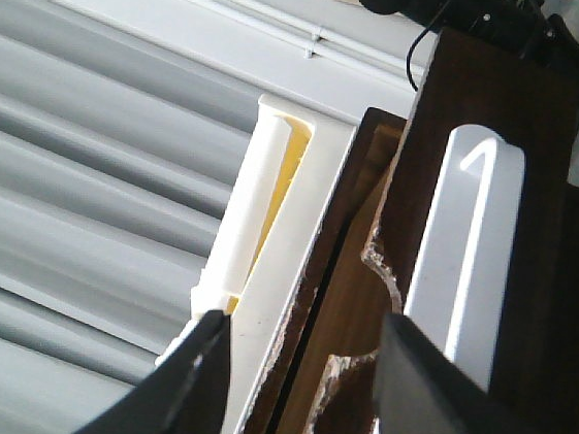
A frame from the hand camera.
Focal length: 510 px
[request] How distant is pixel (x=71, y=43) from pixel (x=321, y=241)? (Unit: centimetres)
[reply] 93.6 centimetres
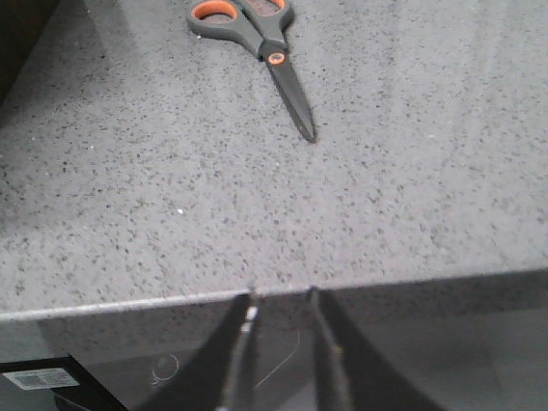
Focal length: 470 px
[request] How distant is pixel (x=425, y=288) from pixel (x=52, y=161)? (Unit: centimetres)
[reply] 22.9 centimetres
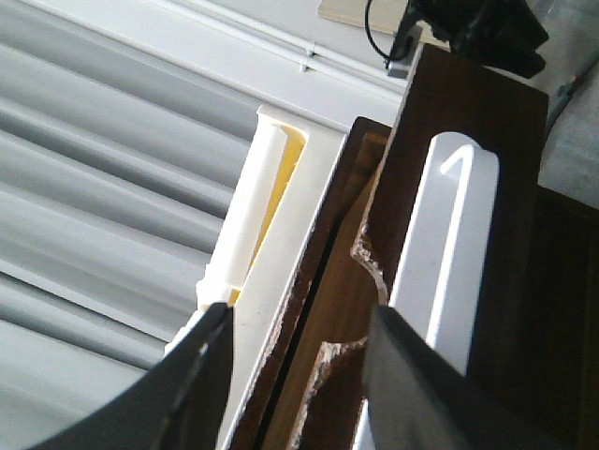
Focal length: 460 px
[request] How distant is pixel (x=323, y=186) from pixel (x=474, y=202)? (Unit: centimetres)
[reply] 16.1 centimetres
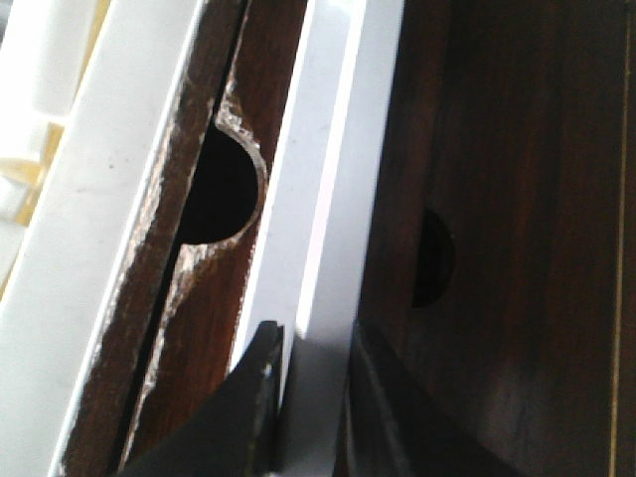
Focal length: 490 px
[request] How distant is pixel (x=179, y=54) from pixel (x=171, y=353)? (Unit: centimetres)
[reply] 9.9 centimetres
